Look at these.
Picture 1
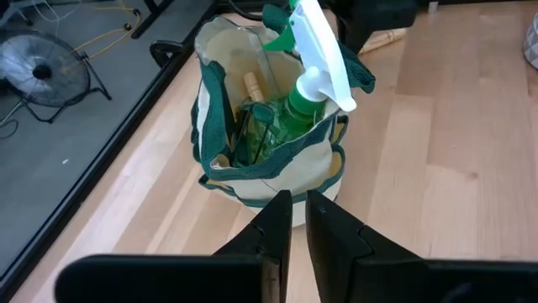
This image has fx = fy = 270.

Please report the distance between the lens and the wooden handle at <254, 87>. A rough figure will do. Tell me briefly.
Maybe 34 centimeters.
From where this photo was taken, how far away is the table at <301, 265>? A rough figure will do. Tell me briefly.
It's roughly 27 centimeters from the lens.
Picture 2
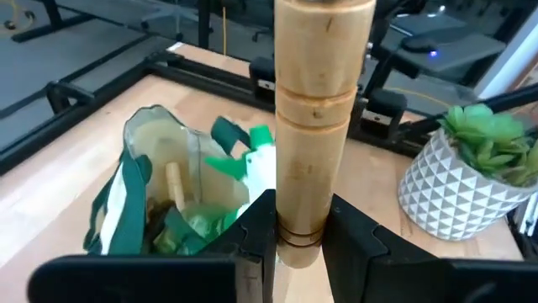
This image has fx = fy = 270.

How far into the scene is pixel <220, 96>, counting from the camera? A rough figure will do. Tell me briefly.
Looks like 55 centimeters.
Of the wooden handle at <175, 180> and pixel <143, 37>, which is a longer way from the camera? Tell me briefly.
Pixel <143, 37> is deeper.
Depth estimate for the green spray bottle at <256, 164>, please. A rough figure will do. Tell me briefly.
Roughly 19 centimeters from the viewpoint.
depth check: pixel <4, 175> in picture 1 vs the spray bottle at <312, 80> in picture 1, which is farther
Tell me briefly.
Pixel <4, 175> in picture 1 is deeper.
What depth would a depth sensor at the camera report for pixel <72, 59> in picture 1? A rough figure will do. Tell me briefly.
186 centimeters from the camera.
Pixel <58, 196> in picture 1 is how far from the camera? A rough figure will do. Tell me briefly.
Close to 162 centimeters.
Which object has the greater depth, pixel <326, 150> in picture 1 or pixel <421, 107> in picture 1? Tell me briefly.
Pixel <421, 107> in picture 1, by depth.
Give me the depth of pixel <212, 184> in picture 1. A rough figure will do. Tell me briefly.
23 centimeters or so.
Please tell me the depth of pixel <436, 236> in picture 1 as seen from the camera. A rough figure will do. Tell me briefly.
That's 25 centimeters.
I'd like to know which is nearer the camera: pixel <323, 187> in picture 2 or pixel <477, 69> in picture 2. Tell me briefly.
That's pixel <323, 187> in picture 2.
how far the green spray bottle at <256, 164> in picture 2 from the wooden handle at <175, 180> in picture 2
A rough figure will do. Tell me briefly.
I get 16 centimeters.
